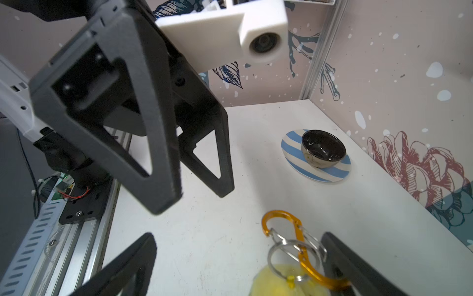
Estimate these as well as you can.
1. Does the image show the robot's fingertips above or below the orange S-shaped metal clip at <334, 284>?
above
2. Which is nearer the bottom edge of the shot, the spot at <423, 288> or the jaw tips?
the spot at <423, 288>
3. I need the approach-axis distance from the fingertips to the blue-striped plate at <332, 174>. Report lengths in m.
0.311 meters
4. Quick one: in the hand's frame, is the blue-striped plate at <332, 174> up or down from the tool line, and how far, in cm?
down: 17.6 centimeters
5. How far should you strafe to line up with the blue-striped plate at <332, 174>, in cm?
right: 25.6 centimeters
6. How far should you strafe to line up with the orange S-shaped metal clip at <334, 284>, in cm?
right: 4.8 centimeters
